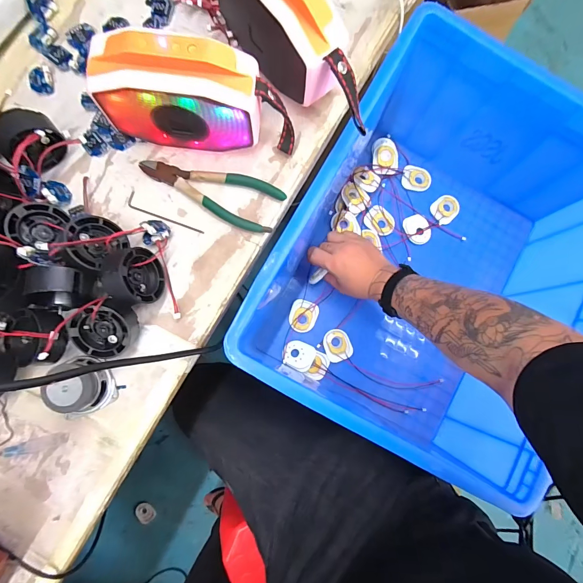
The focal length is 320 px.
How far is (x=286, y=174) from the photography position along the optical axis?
37.5cm

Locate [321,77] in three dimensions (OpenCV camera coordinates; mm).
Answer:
(32, -210, 339)

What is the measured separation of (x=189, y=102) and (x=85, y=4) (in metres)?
0.217

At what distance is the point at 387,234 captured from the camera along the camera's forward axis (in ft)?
2.039

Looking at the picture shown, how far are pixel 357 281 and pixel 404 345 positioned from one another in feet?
0.588

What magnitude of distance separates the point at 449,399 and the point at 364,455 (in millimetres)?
261

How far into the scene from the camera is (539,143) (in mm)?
512

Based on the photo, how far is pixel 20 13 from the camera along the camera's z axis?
372 millimetres

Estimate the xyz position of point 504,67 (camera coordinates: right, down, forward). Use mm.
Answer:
(288, -298, 443)

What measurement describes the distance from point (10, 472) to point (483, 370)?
0.476 meters

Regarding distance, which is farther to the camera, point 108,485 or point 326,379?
point 326,379

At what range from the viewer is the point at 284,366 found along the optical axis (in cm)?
56.0

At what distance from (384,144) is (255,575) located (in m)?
0.782

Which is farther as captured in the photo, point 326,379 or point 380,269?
point 326,379

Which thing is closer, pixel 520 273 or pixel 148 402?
pixel 148 402

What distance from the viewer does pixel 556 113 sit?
1.475ft

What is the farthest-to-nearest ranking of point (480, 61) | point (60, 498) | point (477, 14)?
point (477, 14) > point (480, 61) > point (60, 498)

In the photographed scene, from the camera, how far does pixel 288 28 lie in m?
0.315

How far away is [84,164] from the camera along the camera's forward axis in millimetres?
370

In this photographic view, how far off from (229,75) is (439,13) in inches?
12.94

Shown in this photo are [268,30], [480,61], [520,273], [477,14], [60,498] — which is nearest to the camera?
[60,498]

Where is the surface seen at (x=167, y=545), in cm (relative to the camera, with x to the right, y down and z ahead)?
(-37.0, 77.2, 94.7)

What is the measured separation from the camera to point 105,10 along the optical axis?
15.76 inches
